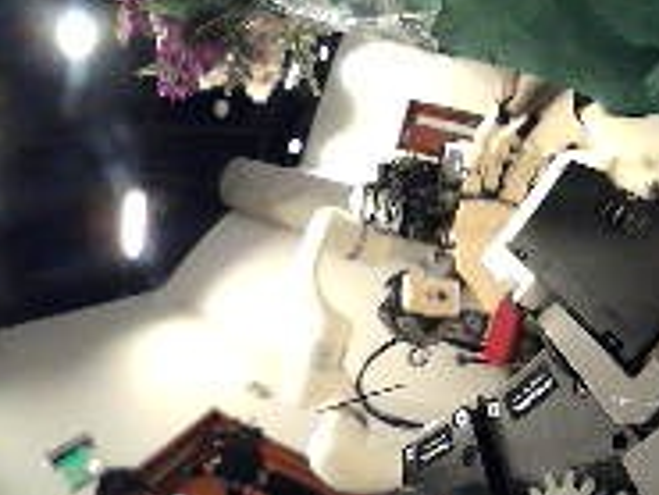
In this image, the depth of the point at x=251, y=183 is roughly 3.18m.
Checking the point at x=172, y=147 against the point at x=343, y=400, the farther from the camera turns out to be the point at x=172, y=147.
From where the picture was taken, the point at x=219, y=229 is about 3.54m away.
